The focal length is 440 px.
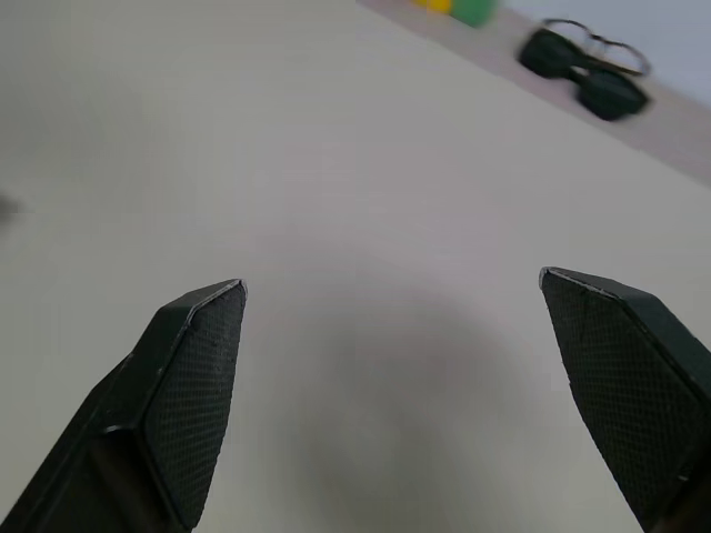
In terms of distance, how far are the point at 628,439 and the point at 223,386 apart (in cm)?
7.2

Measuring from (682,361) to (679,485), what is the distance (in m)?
0.017

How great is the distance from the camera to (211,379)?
0.078 m

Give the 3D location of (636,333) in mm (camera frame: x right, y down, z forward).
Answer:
(45, 11, 68)

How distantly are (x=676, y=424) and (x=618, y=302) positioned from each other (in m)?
0.020

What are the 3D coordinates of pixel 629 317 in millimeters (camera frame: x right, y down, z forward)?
(45, 8, 70)

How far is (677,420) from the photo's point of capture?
6.0 cm

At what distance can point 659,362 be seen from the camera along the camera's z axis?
0.063 meters

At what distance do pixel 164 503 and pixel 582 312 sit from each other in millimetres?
79

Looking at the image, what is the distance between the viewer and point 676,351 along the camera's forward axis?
0.205ft

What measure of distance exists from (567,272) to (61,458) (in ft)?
0.311

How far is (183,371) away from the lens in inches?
2.65

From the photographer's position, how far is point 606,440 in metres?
0.077

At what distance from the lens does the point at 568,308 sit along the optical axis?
0.297 feet

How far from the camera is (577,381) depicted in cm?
8.8

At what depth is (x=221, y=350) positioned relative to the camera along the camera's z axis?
0.279 feet

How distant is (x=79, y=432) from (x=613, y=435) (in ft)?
0.271

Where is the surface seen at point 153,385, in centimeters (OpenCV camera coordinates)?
(-2.7, 1.7, 6.0)
